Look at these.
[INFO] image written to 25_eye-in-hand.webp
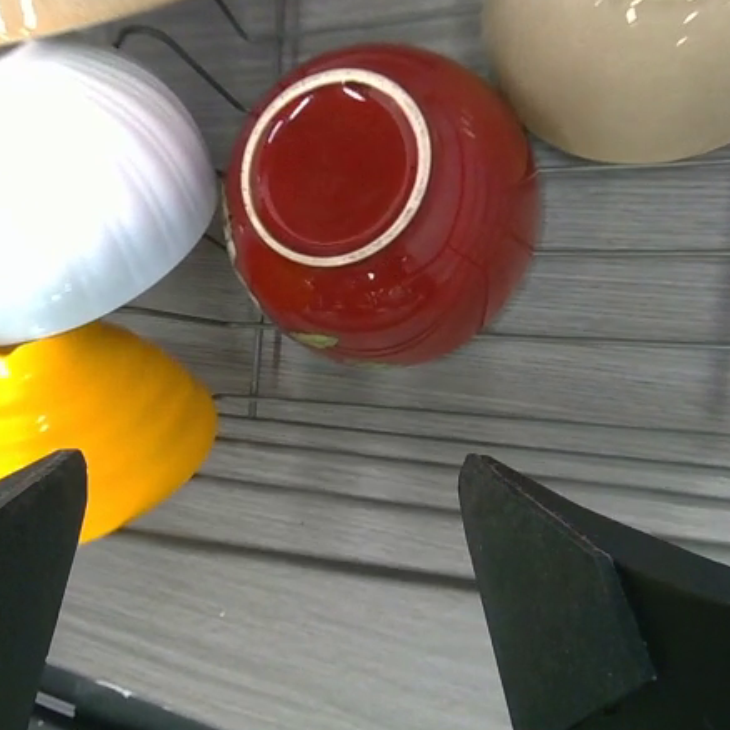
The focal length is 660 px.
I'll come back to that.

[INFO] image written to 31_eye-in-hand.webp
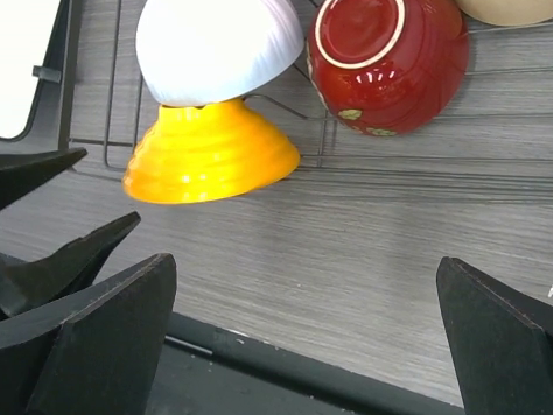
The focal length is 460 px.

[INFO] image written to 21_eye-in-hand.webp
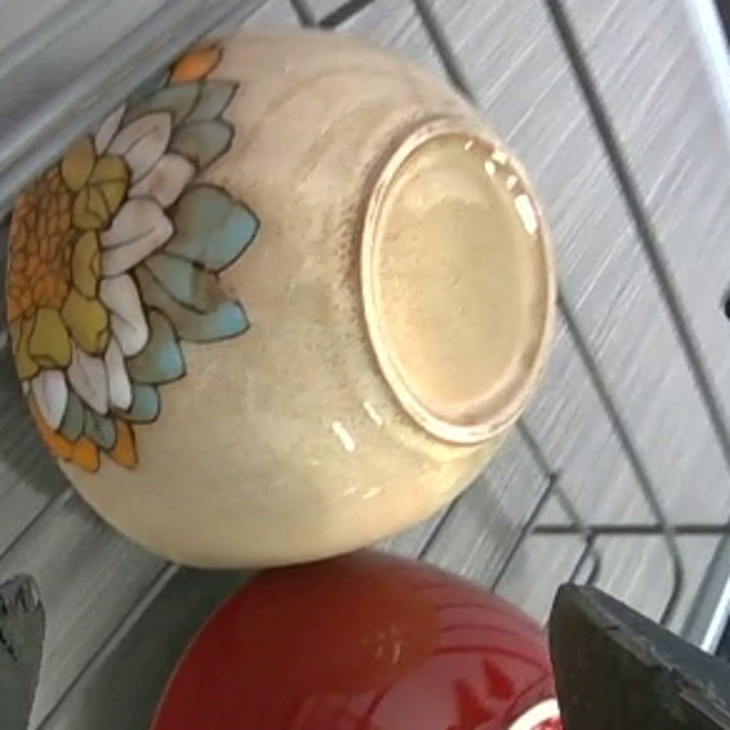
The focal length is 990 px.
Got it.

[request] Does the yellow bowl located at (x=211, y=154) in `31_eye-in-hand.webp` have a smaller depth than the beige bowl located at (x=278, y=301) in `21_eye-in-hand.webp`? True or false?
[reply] False.
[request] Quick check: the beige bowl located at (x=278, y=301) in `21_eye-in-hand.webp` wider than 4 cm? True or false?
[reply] True.
